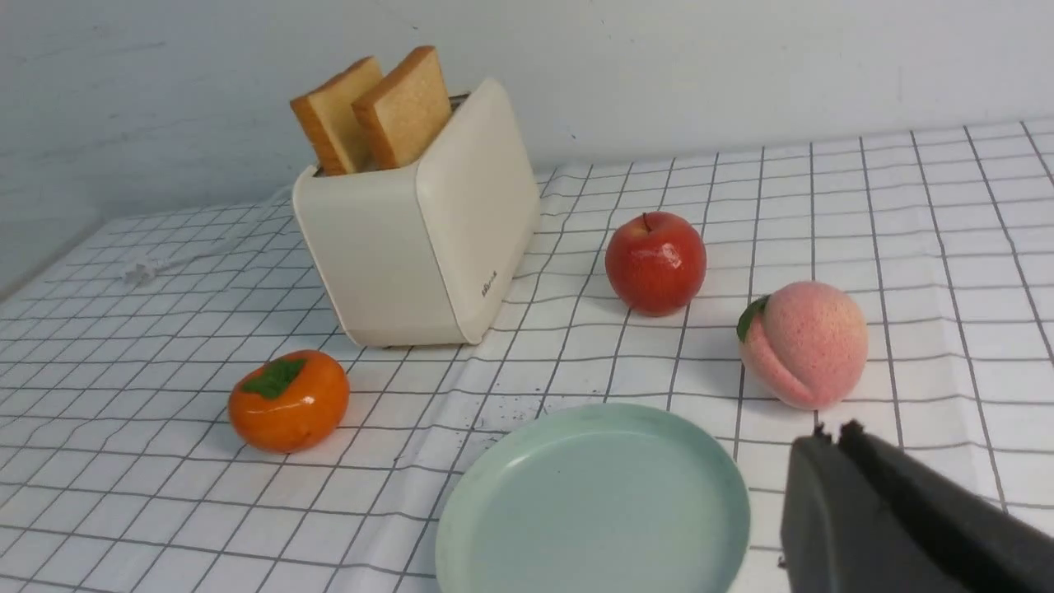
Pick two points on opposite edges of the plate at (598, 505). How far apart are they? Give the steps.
True size ~ 18.2 cm
Edge pixels: (450, 498), (747, 498)
Size in pixels = 747 - 450 = 297 px
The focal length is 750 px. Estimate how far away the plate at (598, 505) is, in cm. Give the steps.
Depth = focal length * true size / size in pixels = 750 * 18.2 / 297 = 46.0 cm
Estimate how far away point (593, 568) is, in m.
0.43
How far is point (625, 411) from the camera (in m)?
0.50
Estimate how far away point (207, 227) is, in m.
1.01
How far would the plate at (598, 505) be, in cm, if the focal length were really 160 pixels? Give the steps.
Depth = focal length * true size / size in pixels = 160 * 18.2 / 297 = 9.8 cm
